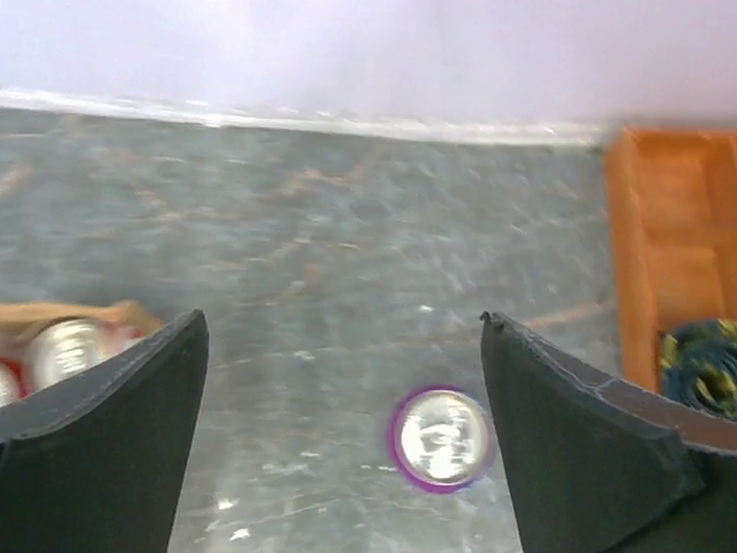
Query: Guess how far the surface at (146, 468) is from the lens.
Result: ~10.3 centimeters.
Query: I'd like the distance from the camera to the orange tray at (686, 241).
Result: ~47.5 centimeters.
Query: I'm trying to tell which is farther from the camera, the canvas bag at (30, 311) or the surface at (710, 171).
Result: The surface at (710, 171).
Query: Estimate depth: the surface at (212, 129).
Result: ~51.5 centimeters.
Query: distance from camera to the surface at (340, 30)?
Result: ~41.0 centimeters.
